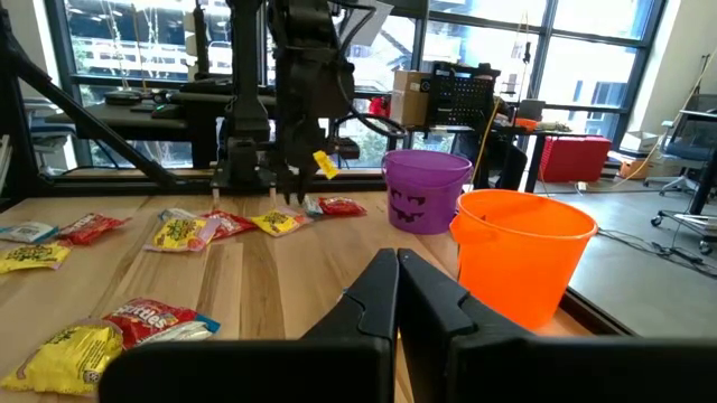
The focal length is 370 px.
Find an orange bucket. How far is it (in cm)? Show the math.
Pixel: (491, 227)
Opposite edges: (454, 218), (569, 277)
Span in pixels = sqrt((569 - 454)**2 + (277 - 218)**2) = 129 px
Actual span ~ 12.8 cm
Depth = focal length * actual span / span in pixels = 370 * 12.8 / 129 = 36.7 cm
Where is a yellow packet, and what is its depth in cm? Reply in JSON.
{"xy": [63, 368], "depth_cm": 27.0}
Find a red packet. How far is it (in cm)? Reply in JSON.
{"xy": [235, 224], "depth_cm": 57.0}
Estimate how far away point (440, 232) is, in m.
0.614
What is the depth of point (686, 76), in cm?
412.2
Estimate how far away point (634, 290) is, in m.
2.112
